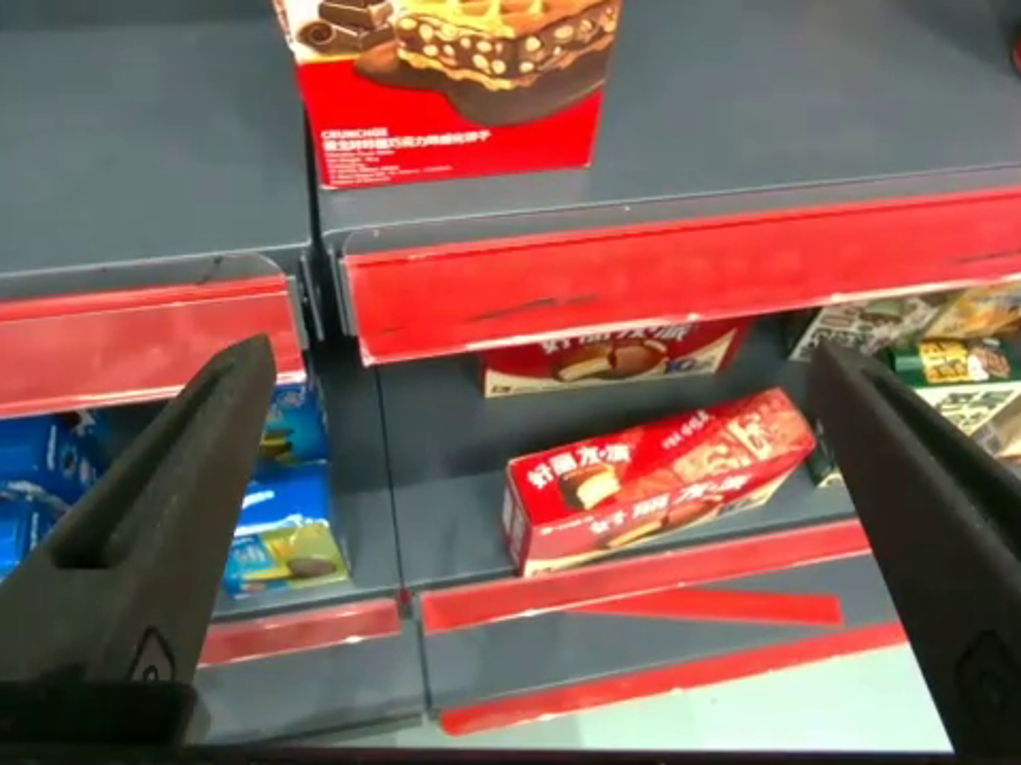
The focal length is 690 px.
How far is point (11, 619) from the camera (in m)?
0.068
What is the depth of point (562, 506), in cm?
47.0
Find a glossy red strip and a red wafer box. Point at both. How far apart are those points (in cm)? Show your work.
Glossy red strip: at (564, 283), depth: about 23.2 cm
Red wafer box: at (611, 489), depth: about 47.7 cm
Gap in the image plane: about 12.2 cm
Depth gap = 47.7 - 23.2 = 24.5 cm
Straight-line distance = sqrt(gap in the image plane^2 + depth gap^2) = sqrt(12.2^2 + 24.5^2) = 27.4 cm
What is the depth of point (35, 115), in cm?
25.4
